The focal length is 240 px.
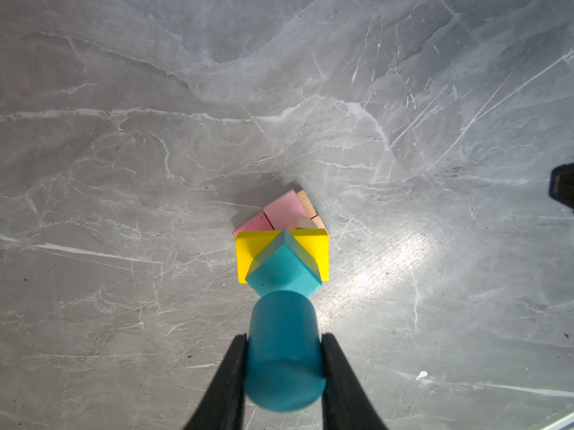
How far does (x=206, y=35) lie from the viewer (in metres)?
0.201

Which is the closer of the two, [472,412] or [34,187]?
[34,187]

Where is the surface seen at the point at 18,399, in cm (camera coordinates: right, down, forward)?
(-31.5, 20.4, 28.2)

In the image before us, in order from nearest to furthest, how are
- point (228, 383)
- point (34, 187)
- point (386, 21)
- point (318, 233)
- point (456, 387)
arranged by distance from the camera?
point (228, 383) → point (318, 233) → point (386, 21) → point (34, 187) → point (456, 387)

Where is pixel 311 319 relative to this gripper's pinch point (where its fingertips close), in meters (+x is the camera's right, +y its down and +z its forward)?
(0.012, -0.010, 0.003)

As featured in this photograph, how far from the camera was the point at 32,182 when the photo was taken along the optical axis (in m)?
0.230

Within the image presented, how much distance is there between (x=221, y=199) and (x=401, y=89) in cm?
18.3

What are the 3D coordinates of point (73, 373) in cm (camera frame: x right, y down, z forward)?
(-24.2, 16.8, 27.2)

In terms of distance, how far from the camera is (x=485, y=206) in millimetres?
223

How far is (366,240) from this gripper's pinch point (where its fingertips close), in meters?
0.160

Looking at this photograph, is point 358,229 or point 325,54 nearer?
point 325,54

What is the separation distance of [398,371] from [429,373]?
33 millimetres

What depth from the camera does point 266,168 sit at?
0.726 feet

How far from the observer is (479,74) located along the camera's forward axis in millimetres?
201

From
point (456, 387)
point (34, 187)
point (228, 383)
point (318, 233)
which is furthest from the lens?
point (456, 387)

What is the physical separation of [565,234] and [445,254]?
0.107 m

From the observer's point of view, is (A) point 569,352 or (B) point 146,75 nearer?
(B) point 146,75

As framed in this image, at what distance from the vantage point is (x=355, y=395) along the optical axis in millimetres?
66

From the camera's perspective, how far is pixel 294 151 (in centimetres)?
21.7

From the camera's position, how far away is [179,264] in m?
0.242

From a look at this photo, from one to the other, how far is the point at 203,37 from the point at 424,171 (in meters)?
0.221

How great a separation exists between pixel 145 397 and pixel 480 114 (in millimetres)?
432

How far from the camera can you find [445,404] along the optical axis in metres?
0.266

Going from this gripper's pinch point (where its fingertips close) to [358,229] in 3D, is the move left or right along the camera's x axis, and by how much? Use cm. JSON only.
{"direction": "right", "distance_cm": 7.0}

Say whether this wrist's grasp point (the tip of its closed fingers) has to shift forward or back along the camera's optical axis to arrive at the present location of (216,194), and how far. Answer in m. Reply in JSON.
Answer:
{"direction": "forward", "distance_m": 0.132}

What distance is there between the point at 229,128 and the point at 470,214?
23.3cm

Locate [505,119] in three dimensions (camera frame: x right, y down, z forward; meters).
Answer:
(0.187, -0.077, 0.208)
